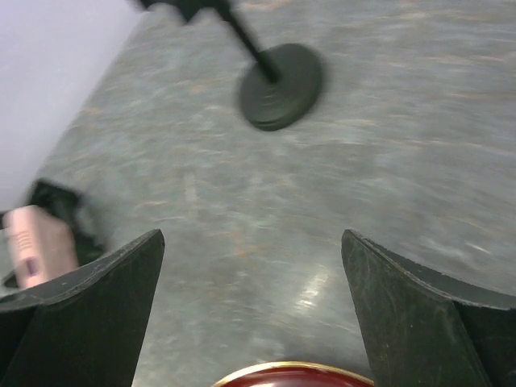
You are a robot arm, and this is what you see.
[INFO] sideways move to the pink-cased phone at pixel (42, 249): Left by 127 mm
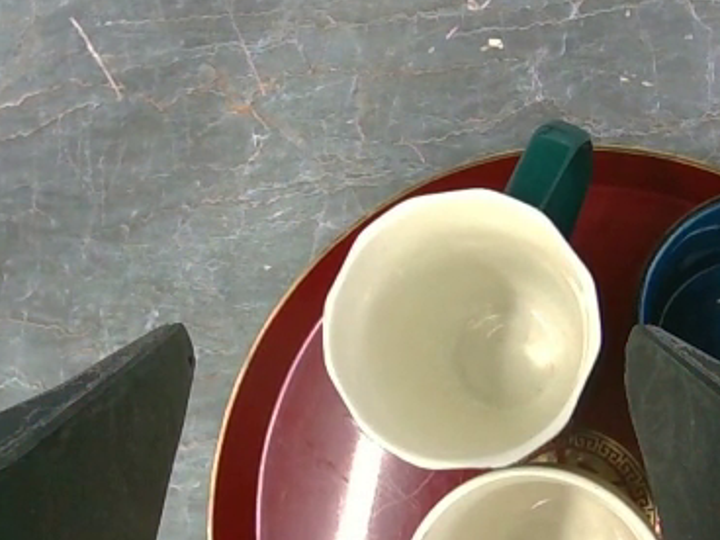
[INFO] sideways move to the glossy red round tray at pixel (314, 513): Left by 43 mm
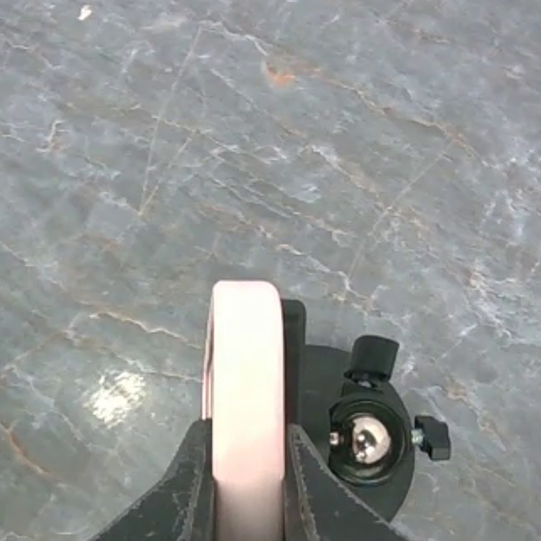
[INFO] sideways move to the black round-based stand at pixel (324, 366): Right by 35 mm
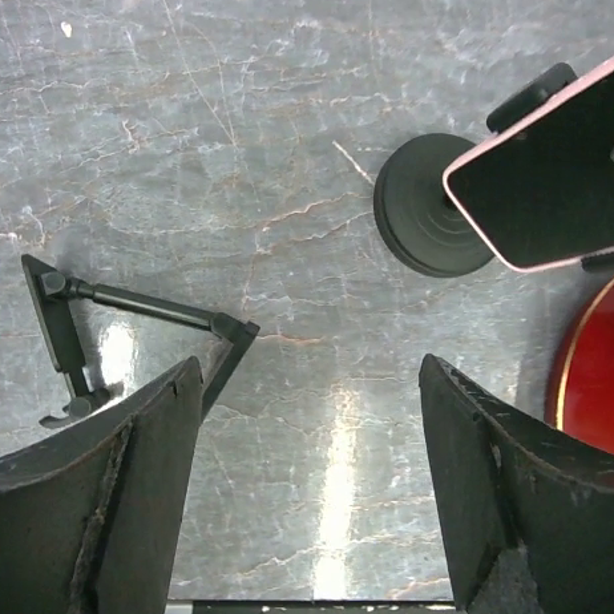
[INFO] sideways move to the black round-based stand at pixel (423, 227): Right by 81 mm
